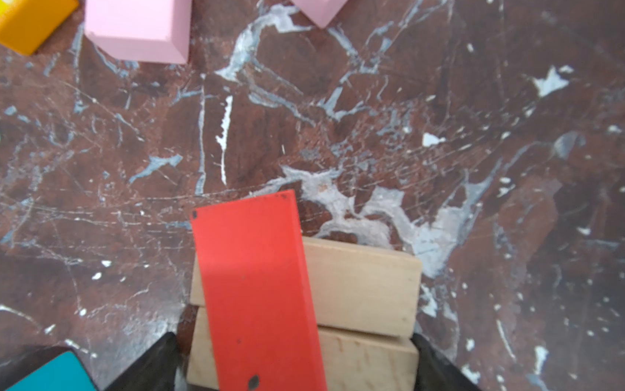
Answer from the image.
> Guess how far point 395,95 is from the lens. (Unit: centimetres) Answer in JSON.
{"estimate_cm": 10.1}
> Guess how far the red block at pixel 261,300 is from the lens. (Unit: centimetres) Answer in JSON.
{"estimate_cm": 6.6}
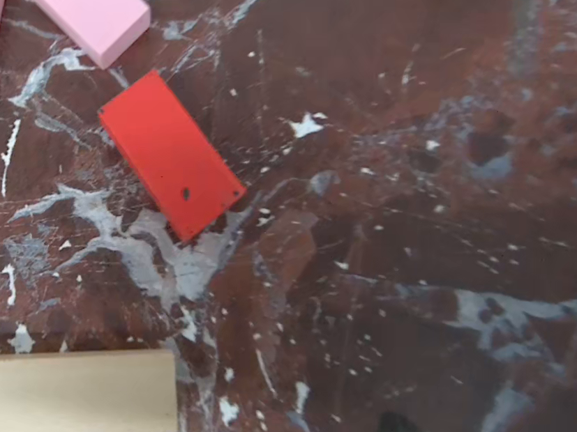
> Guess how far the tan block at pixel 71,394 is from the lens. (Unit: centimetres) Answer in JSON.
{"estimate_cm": 15.8}
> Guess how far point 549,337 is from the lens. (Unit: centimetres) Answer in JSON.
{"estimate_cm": 22.6}
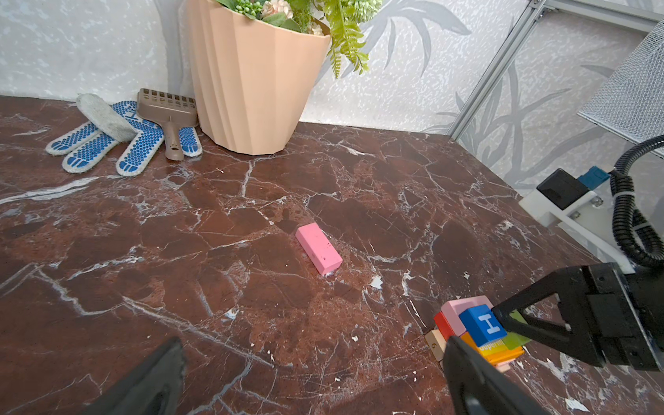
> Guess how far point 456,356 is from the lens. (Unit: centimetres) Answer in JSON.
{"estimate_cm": 9.2}
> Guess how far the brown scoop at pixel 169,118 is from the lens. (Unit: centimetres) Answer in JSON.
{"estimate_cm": 38.7}
